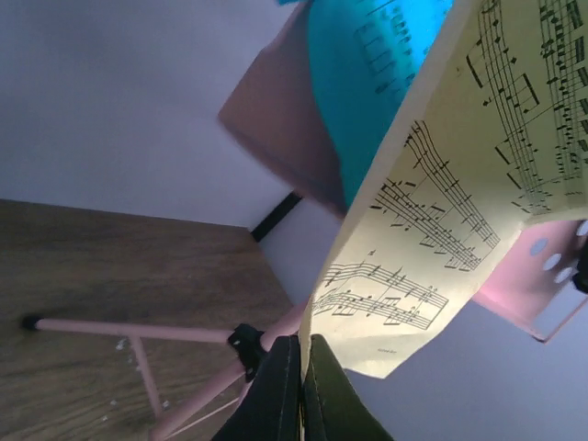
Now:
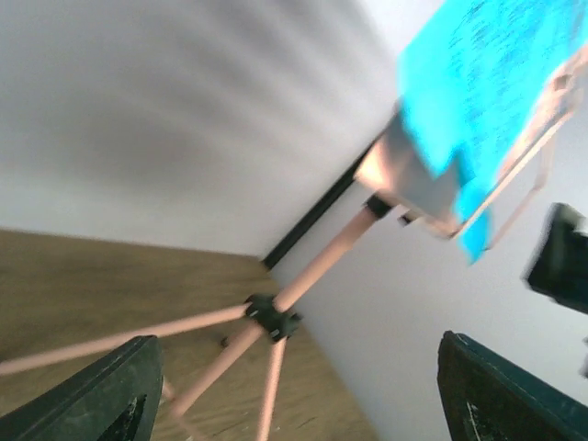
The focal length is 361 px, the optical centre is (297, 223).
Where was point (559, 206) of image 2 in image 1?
moved
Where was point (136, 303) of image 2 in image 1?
[119, 273]
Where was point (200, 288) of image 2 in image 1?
[185, 259]
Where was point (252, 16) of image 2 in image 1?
out of view
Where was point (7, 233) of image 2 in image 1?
out of view
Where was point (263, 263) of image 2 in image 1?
[251, 235]
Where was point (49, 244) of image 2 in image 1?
[31, 213]
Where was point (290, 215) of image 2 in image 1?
[280, 188]
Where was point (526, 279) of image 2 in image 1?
moved
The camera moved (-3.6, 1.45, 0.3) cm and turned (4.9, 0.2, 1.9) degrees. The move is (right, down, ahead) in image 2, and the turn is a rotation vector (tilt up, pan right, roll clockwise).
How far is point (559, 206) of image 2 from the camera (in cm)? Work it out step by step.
Same point in image 1: it moved, so can't triangulate
Depth by eye ~ 25.3 cm
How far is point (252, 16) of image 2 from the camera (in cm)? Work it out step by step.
Same point in image 1: out of view, so can't triangulate
Depth by eye ~ 54.6 cm
